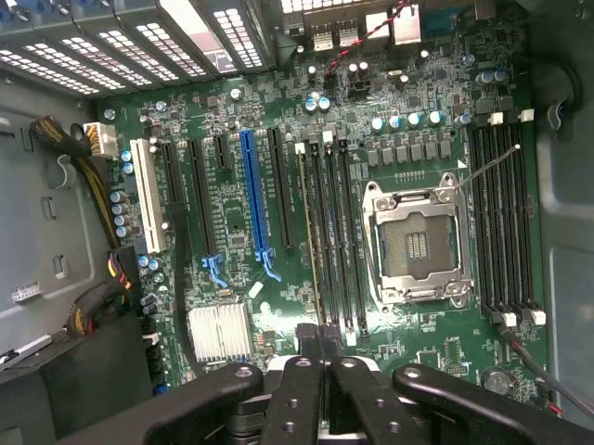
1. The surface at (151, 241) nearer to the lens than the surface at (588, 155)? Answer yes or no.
No
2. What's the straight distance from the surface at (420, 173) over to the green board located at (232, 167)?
Approx. 143 millimetres
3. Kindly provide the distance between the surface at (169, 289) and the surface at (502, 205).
Approx. 267 millimetres
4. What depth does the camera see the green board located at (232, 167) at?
Approx. 283 millimetres
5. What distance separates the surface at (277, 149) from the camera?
Approx. 271 millimetres
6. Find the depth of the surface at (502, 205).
Approx. 271 millimetres
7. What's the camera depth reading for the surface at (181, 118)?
Approx. 282 millimetres
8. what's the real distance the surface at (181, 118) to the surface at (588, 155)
Approx. 279 millimetres
